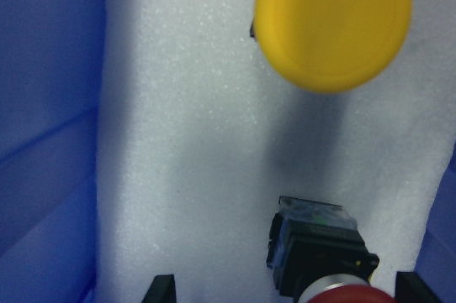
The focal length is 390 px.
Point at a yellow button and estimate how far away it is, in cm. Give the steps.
Pixel: (332, 13)
Endpoints: (255, 17), (410, 17)
Size in pixels = 410 - 255 = 155 px
True size ≈ 3.7 cm
Distance = focal length · true size / size in pixels = 390 · 3.7 / 155 = 9.3 cm
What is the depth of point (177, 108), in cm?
17.9
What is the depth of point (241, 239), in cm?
19.9
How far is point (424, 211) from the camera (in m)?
0.196
